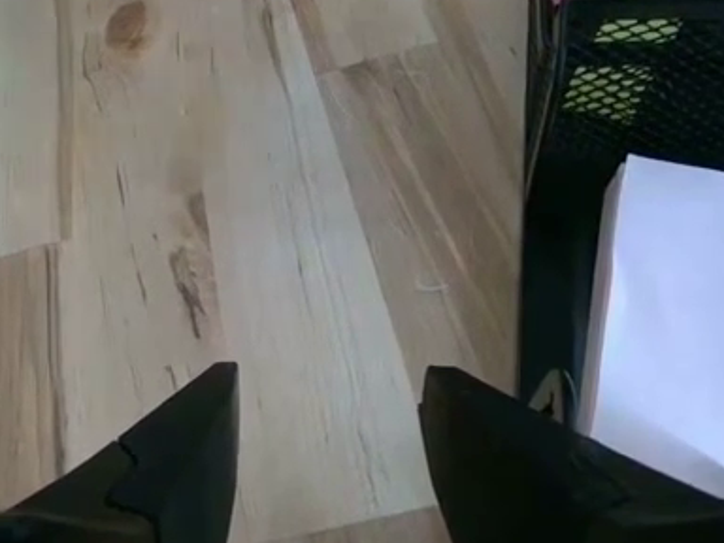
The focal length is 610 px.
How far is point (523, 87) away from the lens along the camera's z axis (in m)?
0.202

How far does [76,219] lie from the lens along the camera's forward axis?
0.617ft

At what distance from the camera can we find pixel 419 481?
140 millimetres

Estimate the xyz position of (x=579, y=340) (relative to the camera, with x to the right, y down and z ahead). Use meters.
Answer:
(0.050, 0.016, 0.151)

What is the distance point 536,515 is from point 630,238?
87mm

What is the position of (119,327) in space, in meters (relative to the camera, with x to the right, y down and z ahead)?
(-0.068, 0.016, 0.166)

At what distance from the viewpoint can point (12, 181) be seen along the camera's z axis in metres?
0.199

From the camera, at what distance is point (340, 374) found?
0.508 ft

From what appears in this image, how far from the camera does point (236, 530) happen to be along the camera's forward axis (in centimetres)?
13.6

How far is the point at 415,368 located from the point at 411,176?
61 millimetres

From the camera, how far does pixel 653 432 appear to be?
120 millimetres

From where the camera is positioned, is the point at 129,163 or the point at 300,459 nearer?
the point at 300,459

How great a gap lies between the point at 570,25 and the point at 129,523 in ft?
0.427

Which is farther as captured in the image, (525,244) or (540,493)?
(525,244)

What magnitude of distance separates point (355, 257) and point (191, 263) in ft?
0.156

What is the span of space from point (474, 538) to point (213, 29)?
207 millimetres

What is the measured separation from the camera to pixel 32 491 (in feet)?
0.470

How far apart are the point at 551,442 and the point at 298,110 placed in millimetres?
153

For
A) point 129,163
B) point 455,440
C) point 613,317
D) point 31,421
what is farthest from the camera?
point 129,163

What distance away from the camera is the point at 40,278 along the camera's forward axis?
0.580 feet

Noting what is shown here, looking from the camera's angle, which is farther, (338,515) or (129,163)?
(129,163)

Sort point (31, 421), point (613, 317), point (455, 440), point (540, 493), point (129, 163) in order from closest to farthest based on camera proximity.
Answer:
point (540, 493) < point (455, 440) < point (613, 317) < point (31, 421) < point (129, 163)

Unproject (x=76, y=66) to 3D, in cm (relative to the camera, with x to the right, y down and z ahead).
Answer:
(-11.1, -7.9, 22.8)
